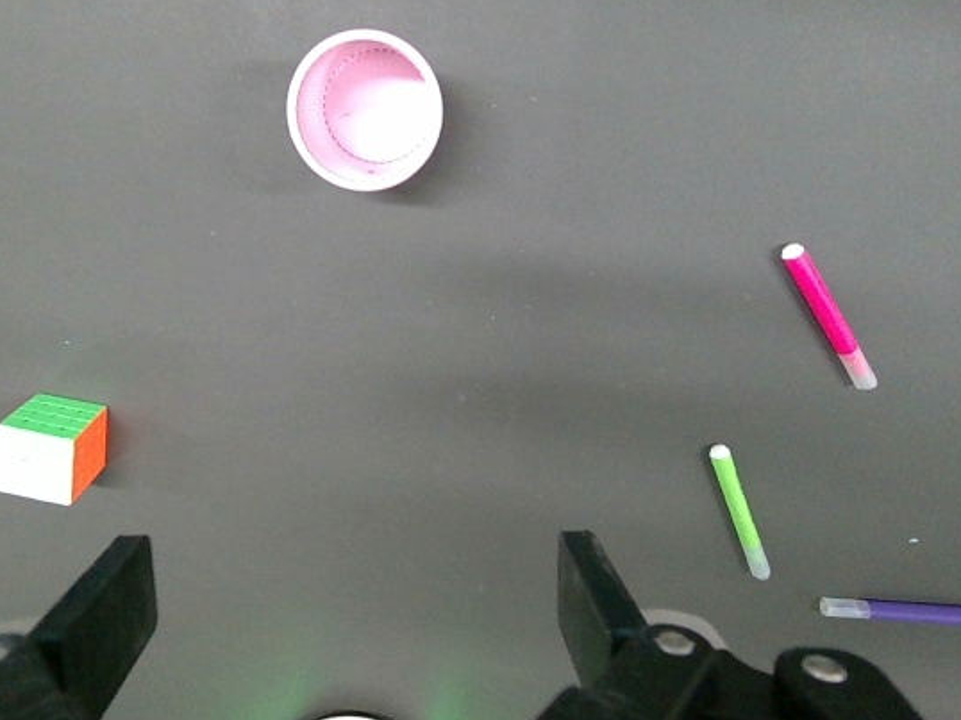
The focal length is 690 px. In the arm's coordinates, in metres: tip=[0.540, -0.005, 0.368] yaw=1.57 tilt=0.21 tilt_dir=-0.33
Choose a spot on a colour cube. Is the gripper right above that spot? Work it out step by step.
Colour cube: at (54, 445)
Spot straight below the gripper: (421, 259)
Offset right in the picture ≈ -0.279 m
Offset up in the picture ≈ -0.132 m
Picture right, in the arm's axes = (cos(yaw), sin(yaw)) = (cos(1.57), sin(1.57)) = (0.001, 1.000)
Picture up, in the arm's axes = (-sin(yaw), cos(yaw)) = (-1.000, 0.001)
Move = offset right × picture right + offset up × picture up = -0.279 × (0.001, 1.000) + (-0.132) × (-1.000, 0.001) = (0.132, -0.279) m
Goal = tip + move = (0.540, -0.005) + (0.132, -0.279) = (0.672, -0.284) m
Length of the move = √(0.132² + (-0.279)²) = 0.309 m
Lined up (within 0.02 m)? 0.309 ≥ 0.02, so no
